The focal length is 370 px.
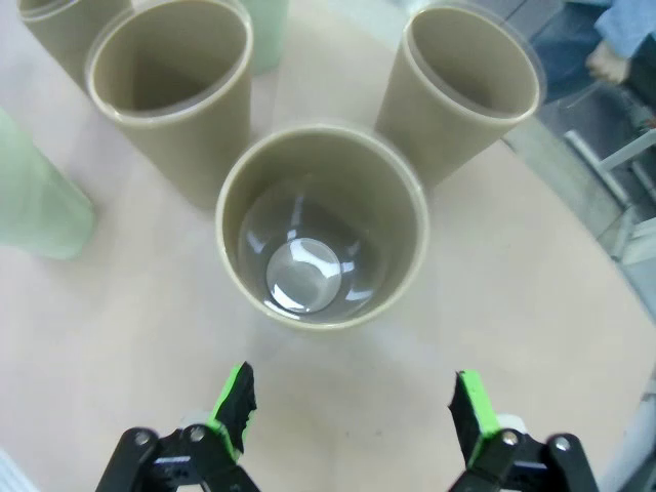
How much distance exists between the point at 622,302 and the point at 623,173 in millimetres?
1664

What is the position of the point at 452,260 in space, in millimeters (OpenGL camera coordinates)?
(105, -5, -318)

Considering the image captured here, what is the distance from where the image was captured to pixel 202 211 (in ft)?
0.981

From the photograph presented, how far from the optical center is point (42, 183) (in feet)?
0.617

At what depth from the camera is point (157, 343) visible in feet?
0.907

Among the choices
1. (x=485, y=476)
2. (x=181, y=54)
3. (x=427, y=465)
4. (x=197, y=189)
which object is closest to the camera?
(x=485, y=476)

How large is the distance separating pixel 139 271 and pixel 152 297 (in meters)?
0.026

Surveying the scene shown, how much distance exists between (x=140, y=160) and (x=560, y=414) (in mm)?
478

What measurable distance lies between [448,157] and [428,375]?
0.183 meters

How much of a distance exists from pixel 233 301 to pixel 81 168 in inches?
7.90

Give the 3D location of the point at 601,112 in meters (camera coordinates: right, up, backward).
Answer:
(1.425, 0.765, -1.506)

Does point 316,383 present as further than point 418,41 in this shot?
Yes

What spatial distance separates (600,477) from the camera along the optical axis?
0.979 ft

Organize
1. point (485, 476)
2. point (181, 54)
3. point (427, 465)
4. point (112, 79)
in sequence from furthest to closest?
point (427, 465) → point (181, 54) → point (112, 79) → point (485, 476)

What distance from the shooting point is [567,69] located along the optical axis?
65.7 centimetres

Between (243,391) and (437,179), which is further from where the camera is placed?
(437,179)

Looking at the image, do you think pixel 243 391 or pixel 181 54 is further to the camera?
pixel 181 54

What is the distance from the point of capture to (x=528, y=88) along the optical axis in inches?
7.28

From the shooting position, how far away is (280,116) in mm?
322

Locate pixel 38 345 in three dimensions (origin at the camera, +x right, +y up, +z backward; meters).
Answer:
(-0.274, -0.084, -0.258)

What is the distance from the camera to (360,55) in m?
0.349

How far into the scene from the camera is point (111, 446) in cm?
25.4
